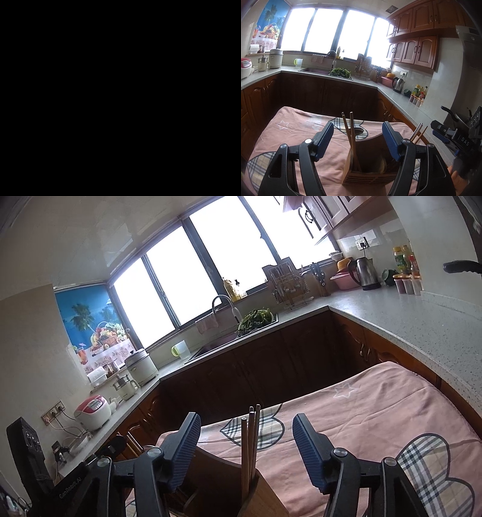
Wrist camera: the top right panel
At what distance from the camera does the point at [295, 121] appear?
~13.7 in
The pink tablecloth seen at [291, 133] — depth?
~11.2 in
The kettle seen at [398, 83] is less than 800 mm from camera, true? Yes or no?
no
